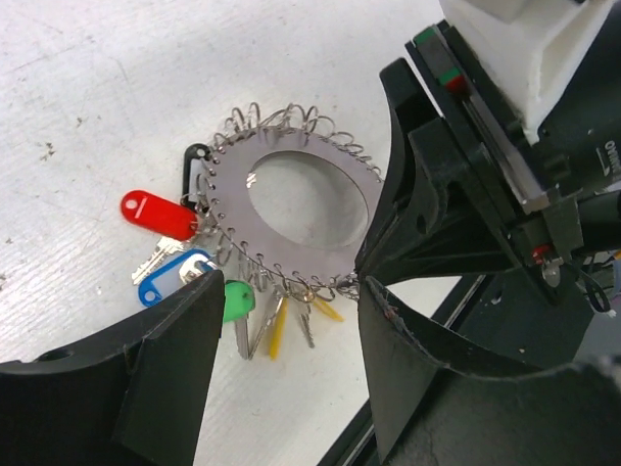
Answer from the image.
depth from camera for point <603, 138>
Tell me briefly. 122 millimeters.
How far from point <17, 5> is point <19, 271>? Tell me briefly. 161 millimeters
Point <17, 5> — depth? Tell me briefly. It's 238 millimeters away.
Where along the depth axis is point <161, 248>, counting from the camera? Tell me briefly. That's 251 millimeters.
